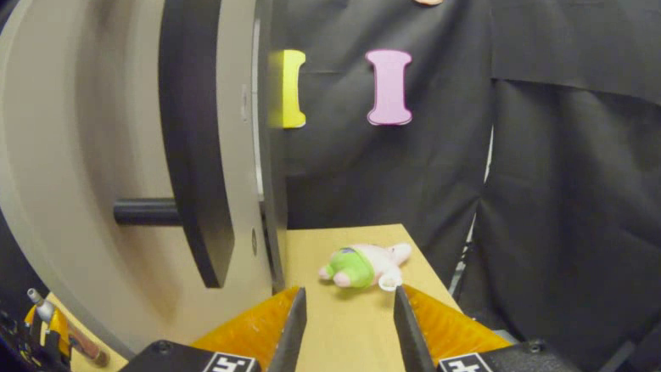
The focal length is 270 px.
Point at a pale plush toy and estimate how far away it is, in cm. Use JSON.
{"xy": [363, 264], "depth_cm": 57.2}
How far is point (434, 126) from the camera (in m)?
0.92
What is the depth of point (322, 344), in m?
0.46
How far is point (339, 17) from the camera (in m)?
0.75
